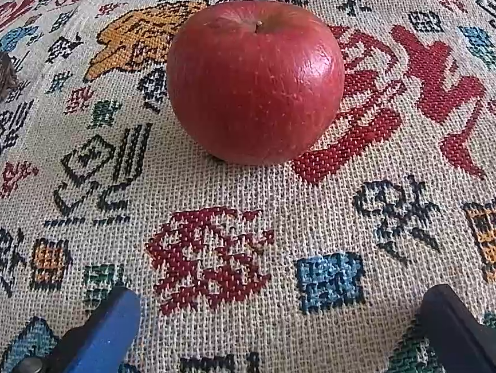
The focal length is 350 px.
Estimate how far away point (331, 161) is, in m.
0.147
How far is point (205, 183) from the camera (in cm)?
14.3
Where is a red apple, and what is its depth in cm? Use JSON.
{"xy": [255, 70], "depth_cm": 10.6}
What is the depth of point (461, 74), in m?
0.177
